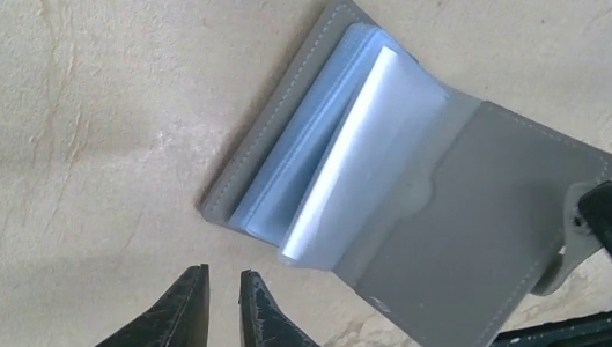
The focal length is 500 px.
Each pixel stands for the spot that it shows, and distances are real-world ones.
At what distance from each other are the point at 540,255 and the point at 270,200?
0.101 m

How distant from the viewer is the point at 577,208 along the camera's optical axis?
17.3 centimetres

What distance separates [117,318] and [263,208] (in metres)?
0.082

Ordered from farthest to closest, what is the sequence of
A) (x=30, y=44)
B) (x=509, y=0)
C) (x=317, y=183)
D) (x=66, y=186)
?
(x=509, y=0), (x=317, y=183), (x=66, y=186), (x=30, y=44)

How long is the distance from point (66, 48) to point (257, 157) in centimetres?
8.6

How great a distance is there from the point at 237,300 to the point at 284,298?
0.026 metres

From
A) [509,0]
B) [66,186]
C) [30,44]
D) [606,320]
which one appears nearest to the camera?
[30,44]

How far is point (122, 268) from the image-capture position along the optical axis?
20.1 cm

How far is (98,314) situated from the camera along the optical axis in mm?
204

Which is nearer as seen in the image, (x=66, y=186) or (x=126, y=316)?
(x=66, y=186)

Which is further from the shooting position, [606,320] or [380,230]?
[606,320]

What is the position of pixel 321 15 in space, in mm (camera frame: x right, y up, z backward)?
(5, 62, -202)

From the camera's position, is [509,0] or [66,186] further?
[509,0]

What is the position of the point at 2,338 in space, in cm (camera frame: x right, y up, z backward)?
(-12.4, -6.7, -18.7)

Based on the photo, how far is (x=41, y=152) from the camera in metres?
0.168

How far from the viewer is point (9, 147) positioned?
0.532ft

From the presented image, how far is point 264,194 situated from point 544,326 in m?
0.295

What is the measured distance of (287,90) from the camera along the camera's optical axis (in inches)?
8.15

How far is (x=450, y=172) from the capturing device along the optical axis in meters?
0.203

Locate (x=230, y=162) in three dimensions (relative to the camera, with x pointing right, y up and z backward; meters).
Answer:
(-0.032, 0.005, -0.207)

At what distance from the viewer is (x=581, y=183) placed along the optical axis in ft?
0.569

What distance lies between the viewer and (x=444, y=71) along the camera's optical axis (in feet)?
0.804

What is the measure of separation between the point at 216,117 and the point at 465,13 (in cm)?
12.5
